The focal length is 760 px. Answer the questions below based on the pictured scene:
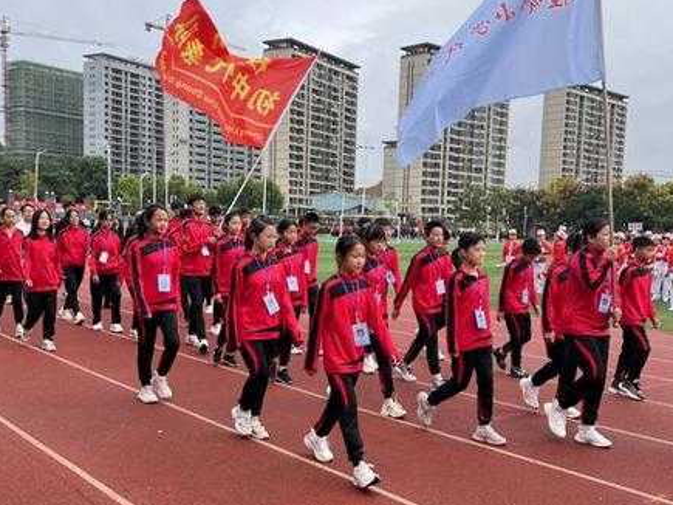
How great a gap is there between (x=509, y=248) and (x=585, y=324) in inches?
501

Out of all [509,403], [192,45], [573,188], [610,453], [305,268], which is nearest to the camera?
[610,453]

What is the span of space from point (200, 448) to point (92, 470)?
0.83 meters

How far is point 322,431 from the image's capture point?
17.2 ft

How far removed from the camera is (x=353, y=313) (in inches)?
201

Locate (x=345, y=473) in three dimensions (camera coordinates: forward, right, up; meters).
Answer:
(5.09, 0.06, -1.49)

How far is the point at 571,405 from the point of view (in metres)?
6.17

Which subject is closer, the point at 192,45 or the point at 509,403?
the point at 509,403

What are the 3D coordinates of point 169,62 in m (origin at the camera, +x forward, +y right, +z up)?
(10.93, -2.36, 2.68)

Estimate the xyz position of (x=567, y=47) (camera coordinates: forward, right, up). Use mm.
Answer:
(6158, 1840, 1632)

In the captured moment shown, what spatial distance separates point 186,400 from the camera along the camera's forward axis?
706cm

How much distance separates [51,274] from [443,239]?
4.93 m

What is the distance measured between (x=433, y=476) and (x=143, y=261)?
135 inches

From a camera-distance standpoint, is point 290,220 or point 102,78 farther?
point 102,78

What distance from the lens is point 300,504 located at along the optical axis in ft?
14.8

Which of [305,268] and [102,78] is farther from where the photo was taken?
[102,78]

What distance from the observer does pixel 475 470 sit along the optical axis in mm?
5250

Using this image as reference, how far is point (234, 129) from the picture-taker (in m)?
10.1

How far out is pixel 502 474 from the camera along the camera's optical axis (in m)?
5.17

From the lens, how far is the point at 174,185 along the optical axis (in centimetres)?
7891

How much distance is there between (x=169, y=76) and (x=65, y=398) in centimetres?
548

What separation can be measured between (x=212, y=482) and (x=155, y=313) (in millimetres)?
2537

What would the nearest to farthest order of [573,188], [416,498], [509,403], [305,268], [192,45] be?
1. [416,498]
2. [509,403]
3. [305,268]
4. [192,45]
5. [573,188]
